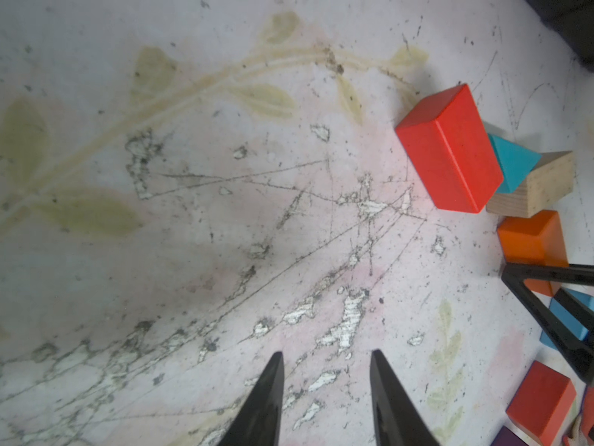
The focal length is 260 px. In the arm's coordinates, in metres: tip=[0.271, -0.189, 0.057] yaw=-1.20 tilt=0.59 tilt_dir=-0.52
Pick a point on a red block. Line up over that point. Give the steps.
Red block: at (443, 136)
Spot straight below the gripper: (290, 317)
Offset right in the picture ≈ 0.069 m
Offset up in the picture ≈ 0.086 m
Picture right, in the arm's axes = (cos(yaw), sin(yaw)) = (cos(-1.20), sin(-1.20)) = (0.362, -0.932)
Picture up, in the arm's axes = (-sin(yaw), cos(yaw)) = (0.932, 0.362)
Move = offset right · picture right + offset up · picture up = 0.069 · (0.362, -0.932) + 0.086 · (0.932, 0.362) = (0.105, -0.033) m
New position = tip + move = (0.271, -0.189) + (0.105, -0.033) = (0.376, -0.222) m
Length of the move = √(0.105² + (-0.033)²) = 0.110 m
Lined up before moving (within 0.02 m)? 0.110 ≥ 0.02, so no
